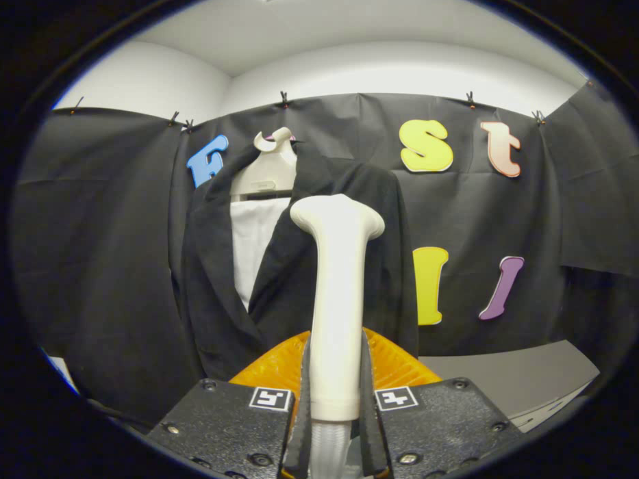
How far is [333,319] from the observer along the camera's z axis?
108 millimetres

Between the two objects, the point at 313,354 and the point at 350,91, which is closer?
the point at 313,354

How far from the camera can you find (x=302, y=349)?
0.105m

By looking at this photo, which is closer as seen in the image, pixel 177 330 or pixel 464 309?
pixel 464 309

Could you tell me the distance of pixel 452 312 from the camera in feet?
2.006

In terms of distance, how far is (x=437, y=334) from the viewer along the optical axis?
0.625m

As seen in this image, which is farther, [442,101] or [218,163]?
[218,163]

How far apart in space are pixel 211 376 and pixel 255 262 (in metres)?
0.334

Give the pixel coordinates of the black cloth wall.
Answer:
(99, 233)

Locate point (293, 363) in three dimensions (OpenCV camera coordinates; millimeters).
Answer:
(-14, 68, 90)

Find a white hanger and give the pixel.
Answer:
(268,165)

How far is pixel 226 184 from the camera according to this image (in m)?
0.352

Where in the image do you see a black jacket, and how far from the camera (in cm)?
(217, 295), 30.6 cm

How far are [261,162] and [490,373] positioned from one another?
696mm

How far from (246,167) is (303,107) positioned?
634 mm

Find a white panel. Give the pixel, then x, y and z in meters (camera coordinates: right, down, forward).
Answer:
[251, 247], at (-0.104, 0.013, 0.323)

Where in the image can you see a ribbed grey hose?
(330,449)

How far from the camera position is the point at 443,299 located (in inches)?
24.39

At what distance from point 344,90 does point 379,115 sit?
23.3 cm

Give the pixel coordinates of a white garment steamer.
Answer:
(336,295)

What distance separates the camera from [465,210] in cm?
59.1

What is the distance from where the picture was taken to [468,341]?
1.943 ft

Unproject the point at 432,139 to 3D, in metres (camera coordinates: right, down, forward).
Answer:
(0.378, -0.399, 0.612)
